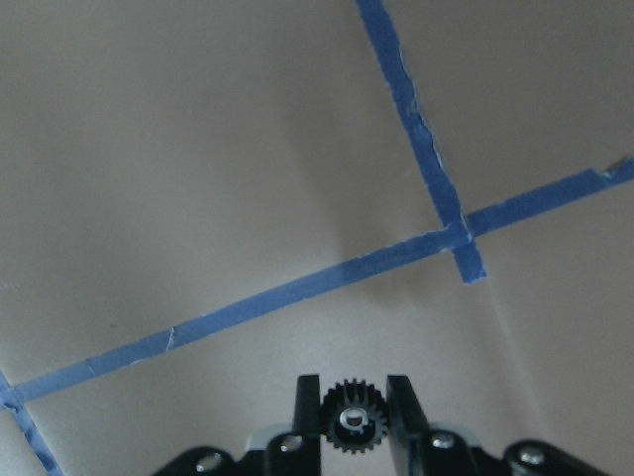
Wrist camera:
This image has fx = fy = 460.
how far is the hand from the gear at the finger tips
Reply in plain English. Answer: The gear sits 1.2 cm from the gripper's fingertips.
